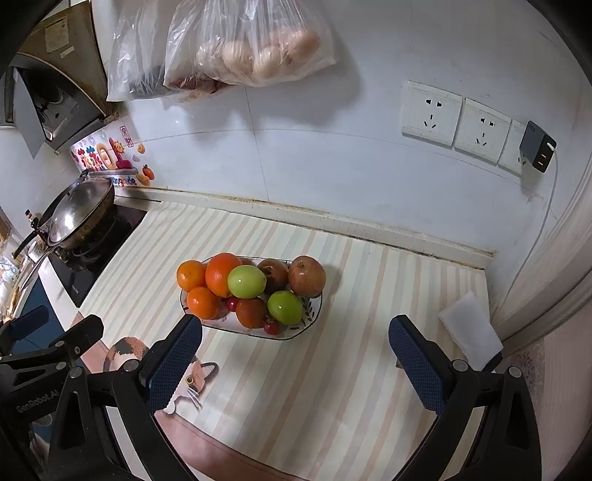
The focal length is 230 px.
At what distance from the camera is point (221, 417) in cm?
29.0

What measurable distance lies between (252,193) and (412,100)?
403 millimetres

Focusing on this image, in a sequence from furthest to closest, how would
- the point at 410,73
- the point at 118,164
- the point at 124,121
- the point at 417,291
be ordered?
the point at 118,164 > the point at 124,121 > the point at 417,291 > the point at 410,73

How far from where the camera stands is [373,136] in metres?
0.323

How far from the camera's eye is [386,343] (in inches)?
13.79

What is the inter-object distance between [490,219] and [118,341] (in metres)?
0.834

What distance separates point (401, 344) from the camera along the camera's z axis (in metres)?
0.098

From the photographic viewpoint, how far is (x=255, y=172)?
477 millimetres

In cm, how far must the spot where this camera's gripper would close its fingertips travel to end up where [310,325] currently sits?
24.7

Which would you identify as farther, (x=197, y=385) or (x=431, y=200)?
(x=431, y=200)

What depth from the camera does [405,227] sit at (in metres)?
0.442

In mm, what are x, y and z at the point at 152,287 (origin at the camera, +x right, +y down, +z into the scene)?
(-338, 85, 466)

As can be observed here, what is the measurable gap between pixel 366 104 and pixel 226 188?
1.292 feet

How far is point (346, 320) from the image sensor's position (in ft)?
1.269

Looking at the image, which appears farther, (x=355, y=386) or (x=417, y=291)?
(x=417, y=291)

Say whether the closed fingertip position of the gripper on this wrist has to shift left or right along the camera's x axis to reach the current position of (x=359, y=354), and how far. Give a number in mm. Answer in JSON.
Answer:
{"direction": "right", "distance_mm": 107}

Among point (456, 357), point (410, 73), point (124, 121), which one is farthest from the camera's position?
point (124, 121)

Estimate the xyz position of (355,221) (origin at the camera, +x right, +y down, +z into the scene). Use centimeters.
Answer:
(13.0, -6.4, 47.7)

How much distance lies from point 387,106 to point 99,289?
0.797m

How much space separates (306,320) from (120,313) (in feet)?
1.474

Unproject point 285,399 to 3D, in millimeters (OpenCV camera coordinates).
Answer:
(-15, 234, 310)

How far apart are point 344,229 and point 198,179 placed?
40.3cm

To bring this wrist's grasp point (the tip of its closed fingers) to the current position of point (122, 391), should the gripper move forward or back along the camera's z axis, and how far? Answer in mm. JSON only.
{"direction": "back", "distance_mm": 78}

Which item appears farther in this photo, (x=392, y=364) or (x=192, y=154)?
(x=192, y=154)

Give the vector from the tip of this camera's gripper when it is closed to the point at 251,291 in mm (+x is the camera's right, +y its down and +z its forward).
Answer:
(-68, 25, 217)

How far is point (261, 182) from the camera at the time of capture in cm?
49.7

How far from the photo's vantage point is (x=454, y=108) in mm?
221
